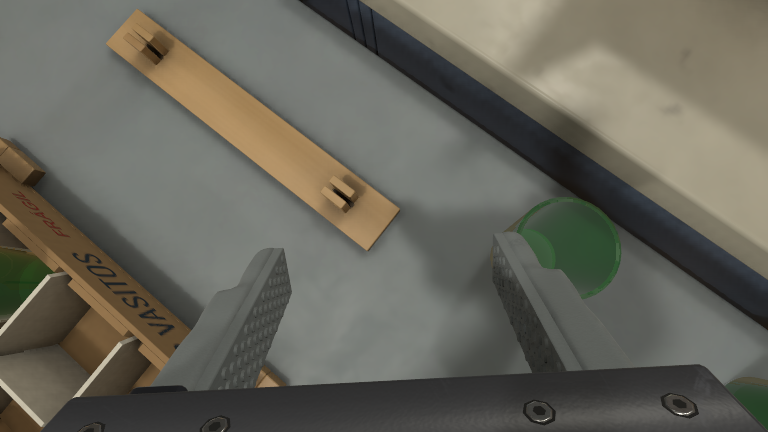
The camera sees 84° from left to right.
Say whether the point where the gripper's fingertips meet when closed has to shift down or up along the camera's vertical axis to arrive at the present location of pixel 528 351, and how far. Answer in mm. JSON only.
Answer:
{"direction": "down", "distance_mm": 20}

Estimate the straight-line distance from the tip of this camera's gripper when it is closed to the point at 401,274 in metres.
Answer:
0.159

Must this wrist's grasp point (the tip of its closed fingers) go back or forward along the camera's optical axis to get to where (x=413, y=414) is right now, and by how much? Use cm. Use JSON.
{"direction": "back", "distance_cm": 9.6}

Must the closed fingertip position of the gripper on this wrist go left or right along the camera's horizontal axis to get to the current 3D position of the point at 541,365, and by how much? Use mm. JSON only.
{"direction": "right", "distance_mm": 37}

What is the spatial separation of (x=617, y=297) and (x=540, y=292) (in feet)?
0.755

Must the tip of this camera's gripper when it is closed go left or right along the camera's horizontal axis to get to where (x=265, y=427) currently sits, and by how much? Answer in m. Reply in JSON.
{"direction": "left", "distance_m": 0.020}

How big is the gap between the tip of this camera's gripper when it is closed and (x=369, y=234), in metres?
0.156

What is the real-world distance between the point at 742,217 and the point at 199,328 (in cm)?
30.8

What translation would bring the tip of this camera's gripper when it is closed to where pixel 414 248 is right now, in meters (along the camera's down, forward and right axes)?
(0.006, 0.159, 0.021)

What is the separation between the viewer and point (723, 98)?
0.275 m

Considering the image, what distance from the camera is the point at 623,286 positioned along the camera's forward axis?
309mm

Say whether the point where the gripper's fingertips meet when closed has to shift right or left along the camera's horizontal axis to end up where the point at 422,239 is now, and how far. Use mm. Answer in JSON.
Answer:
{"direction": "right", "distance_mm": 27}

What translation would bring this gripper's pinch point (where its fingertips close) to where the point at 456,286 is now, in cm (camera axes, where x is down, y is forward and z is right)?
(3.4, 15.3, 5.1)

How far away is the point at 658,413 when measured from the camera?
6.3 cm

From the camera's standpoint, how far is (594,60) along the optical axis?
284 mm

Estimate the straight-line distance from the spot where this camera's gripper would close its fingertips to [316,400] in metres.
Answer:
0.093

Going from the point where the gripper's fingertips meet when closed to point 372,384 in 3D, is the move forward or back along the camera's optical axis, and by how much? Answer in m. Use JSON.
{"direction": "back", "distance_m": 0.089}

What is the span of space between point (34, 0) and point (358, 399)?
0.483m

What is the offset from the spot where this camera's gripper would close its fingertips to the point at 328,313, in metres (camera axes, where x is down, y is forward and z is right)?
(0.054, 0.156, -0.043)

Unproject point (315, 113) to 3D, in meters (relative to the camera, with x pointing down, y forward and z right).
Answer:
(-0.082, 0.344, -0.055)
